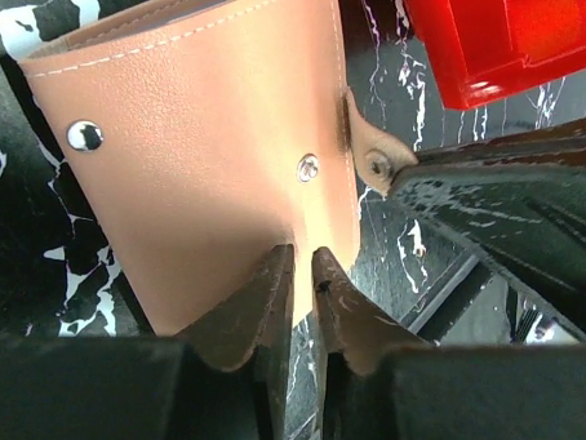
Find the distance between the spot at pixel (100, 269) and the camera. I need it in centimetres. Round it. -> Somewhere near 13 cm.
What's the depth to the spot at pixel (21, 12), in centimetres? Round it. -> The depth is 10 cm.
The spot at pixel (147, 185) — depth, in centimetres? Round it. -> Around 11 cm.
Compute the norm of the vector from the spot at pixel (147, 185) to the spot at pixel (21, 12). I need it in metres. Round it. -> Around 0.04 m.
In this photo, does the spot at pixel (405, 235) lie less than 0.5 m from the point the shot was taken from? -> Yep.
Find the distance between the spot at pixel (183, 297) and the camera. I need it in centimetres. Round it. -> Close to 13 cm.
